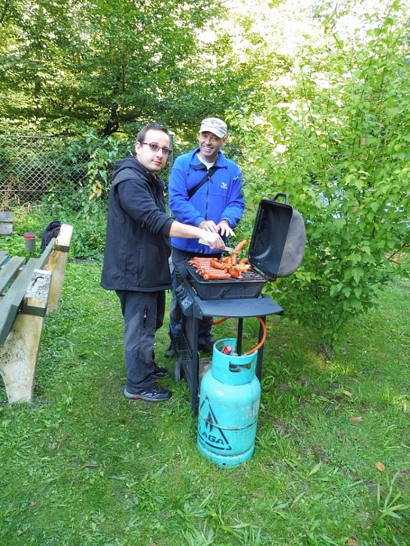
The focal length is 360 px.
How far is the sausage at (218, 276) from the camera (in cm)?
238.5
